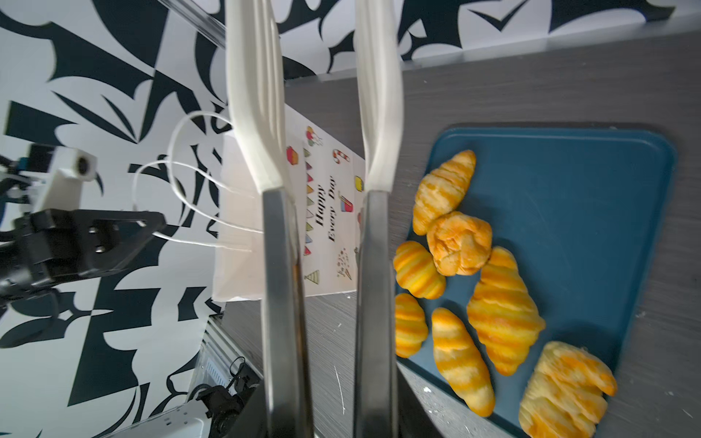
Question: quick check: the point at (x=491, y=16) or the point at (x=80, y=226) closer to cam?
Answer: point at (x=80, y=226)

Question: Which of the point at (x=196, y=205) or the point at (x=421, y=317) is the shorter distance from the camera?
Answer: point at (x=421, y=317)

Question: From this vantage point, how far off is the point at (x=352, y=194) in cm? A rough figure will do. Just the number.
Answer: 38

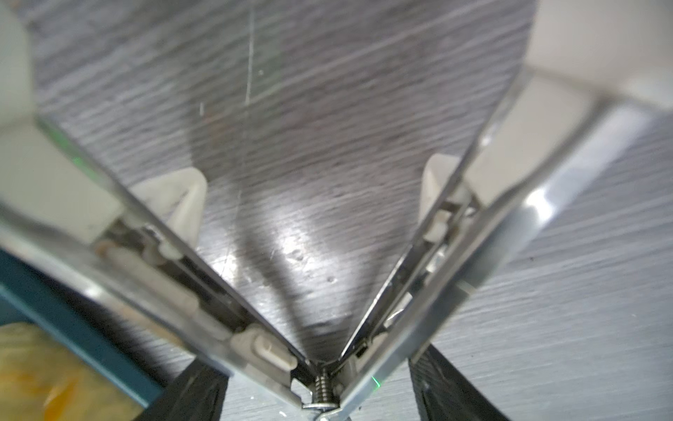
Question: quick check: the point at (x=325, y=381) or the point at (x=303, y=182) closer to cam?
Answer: point at (x=303, y=182)

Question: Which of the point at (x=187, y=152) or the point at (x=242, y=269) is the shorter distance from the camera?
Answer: point at (x=187, y=152)

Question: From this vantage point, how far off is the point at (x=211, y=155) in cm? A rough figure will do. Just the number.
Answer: 7

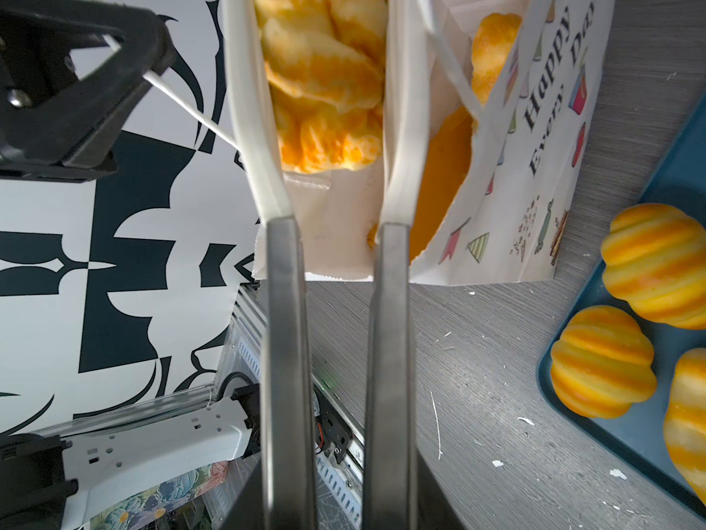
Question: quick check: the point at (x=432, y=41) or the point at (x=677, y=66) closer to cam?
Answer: point at (x=432, y=41)

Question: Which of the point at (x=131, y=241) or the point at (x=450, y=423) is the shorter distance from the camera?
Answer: point at (x=450, y=423)

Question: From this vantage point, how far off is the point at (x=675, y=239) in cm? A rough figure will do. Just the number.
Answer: 23

